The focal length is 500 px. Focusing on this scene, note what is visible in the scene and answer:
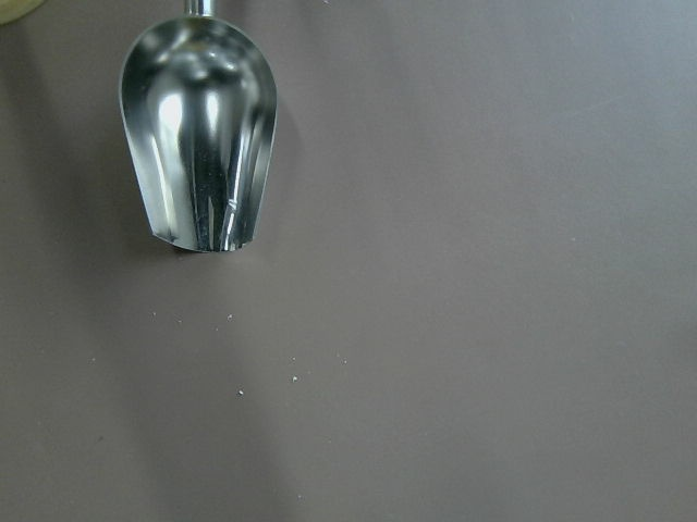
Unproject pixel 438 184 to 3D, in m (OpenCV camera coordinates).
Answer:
(0.063, -0.053, 0.357)

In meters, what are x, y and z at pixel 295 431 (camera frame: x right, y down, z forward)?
(-0.039, 0.125, 0.364)

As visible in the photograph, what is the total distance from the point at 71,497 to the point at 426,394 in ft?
0.879

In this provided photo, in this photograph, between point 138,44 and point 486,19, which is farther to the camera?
point 486,19

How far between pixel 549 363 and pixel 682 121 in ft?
0.649

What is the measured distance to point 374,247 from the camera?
35.8 cm

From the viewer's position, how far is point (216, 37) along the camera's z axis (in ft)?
1.016

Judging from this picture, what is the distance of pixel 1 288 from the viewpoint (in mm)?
354

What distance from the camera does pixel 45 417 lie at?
0.360 metres

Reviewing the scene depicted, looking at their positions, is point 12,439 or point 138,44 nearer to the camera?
point 138,44

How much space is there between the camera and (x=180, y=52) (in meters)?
0.312

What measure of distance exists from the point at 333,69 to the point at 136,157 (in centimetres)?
14.5

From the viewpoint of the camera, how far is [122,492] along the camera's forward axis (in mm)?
364

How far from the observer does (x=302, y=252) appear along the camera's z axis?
0.357 m

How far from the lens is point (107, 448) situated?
1.188 feet

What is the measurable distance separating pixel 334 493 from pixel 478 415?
0.119 m

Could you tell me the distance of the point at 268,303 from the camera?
35.9 cm

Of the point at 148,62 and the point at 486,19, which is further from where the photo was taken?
the point at 486,19

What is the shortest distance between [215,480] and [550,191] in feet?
1.045

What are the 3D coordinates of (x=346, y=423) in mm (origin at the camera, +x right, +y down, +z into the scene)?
(-2, 119, 365)

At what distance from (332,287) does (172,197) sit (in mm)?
124
